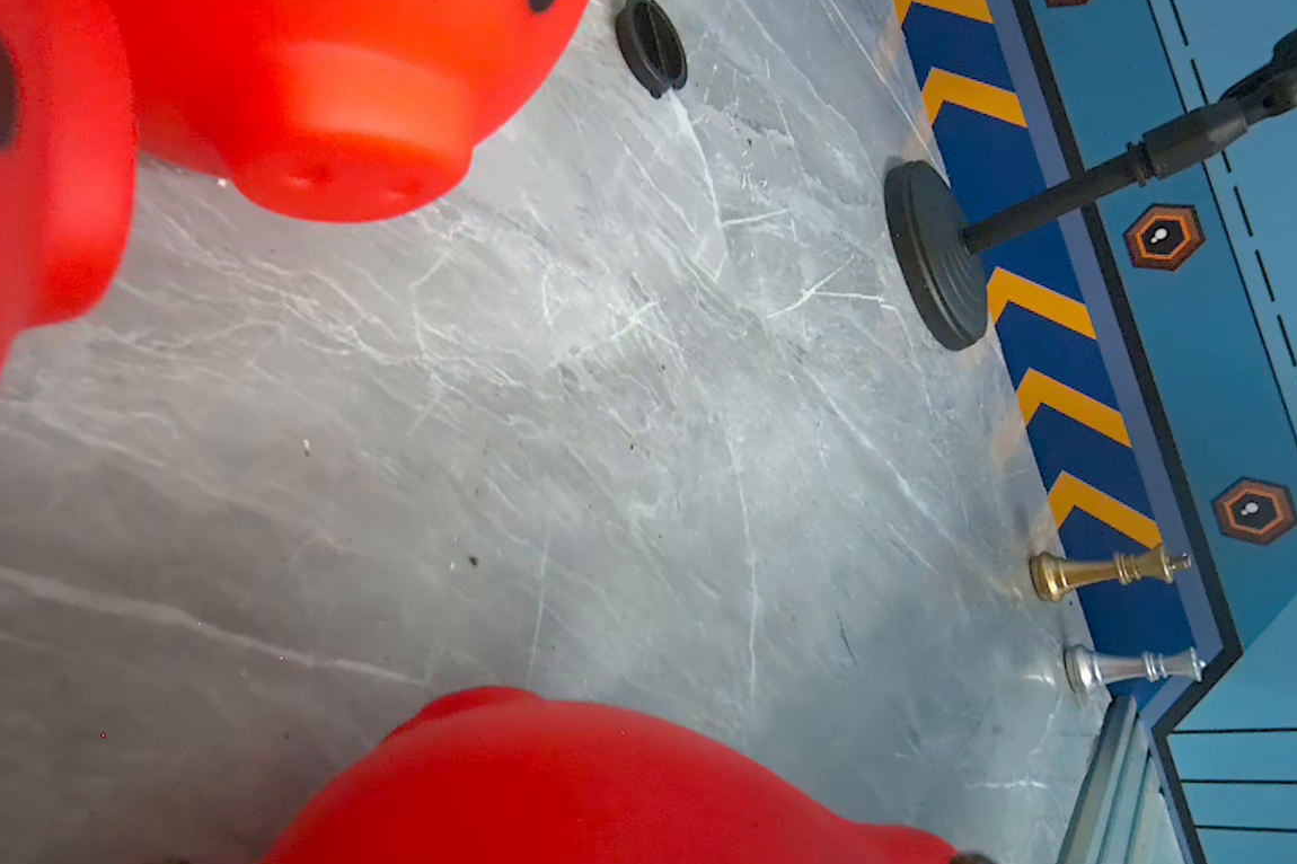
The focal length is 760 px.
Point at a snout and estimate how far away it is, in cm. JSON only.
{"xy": [351, 129], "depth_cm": 10.2}
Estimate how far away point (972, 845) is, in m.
0.337
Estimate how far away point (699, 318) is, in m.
0.272
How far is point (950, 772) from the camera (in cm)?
33.8
